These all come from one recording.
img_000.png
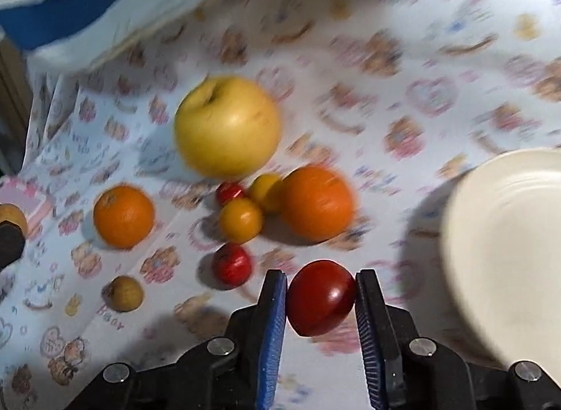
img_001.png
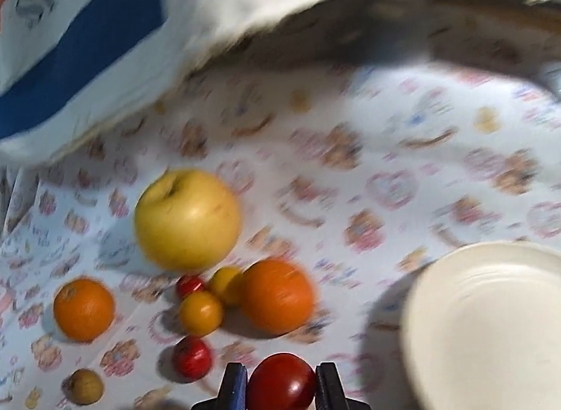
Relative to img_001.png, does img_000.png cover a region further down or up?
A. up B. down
B. down
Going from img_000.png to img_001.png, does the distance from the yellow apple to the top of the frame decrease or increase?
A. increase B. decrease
A. increase
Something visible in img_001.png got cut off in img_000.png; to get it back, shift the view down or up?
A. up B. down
A. up
